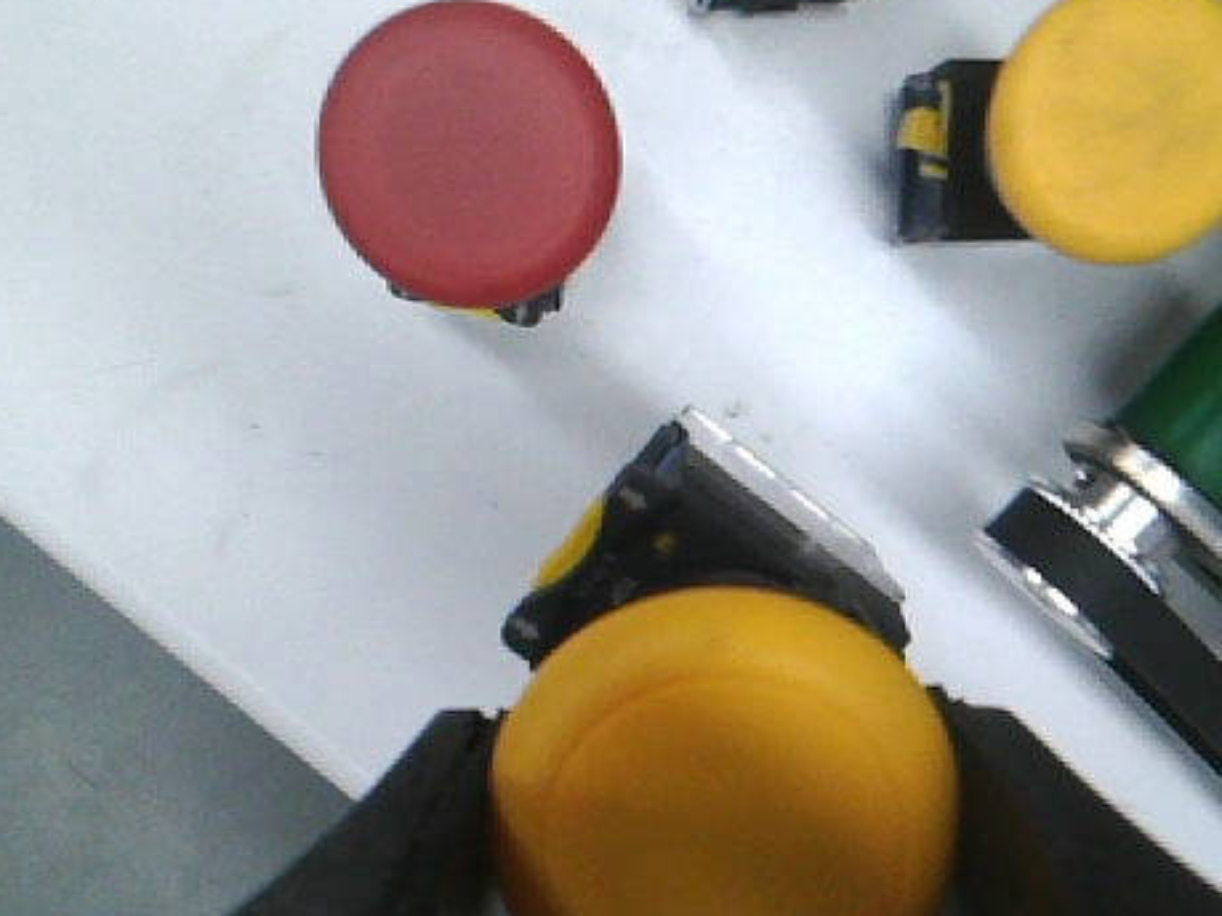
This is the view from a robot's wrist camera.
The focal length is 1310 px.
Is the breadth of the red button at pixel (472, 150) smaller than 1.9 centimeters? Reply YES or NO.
NO
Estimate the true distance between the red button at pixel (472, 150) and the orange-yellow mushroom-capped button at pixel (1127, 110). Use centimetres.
Close to 8.8 centimeters.
